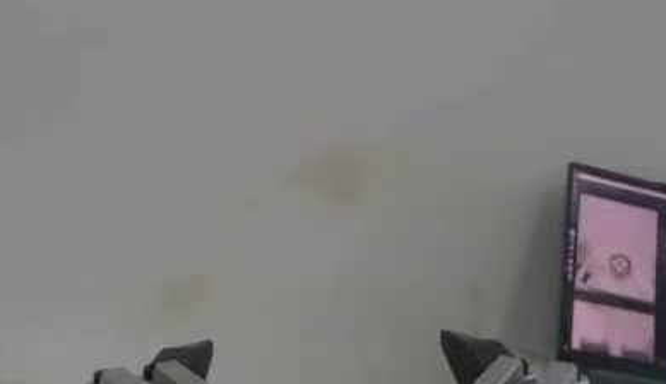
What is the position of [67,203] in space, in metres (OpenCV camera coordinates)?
(-0.308, 0.013, 0.637)

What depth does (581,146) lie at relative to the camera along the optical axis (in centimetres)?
75.1

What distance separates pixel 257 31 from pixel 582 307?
1.643ft

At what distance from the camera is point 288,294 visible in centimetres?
68.7

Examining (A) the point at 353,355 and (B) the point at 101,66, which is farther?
(A) the point at 353,355

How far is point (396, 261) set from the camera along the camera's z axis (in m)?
0.71

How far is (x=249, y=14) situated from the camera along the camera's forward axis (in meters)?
0.67

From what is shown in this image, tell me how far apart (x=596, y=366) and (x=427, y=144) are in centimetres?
32.3

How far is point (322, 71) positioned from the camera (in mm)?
683

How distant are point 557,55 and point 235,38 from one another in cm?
40.7

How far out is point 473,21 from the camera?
0.72 m

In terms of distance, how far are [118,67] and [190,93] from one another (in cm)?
8.6

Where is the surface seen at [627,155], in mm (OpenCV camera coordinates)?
(388, -48, 765)

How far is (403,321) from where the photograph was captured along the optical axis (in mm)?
715

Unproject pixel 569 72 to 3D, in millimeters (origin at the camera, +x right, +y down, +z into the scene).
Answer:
(302, -151, 743)

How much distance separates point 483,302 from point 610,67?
0.35m

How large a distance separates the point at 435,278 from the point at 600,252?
0.652ft

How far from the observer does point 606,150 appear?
0.76 metres

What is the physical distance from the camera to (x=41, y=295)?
63.3 centimetres

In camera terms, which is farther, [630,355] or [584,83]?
[584,83]
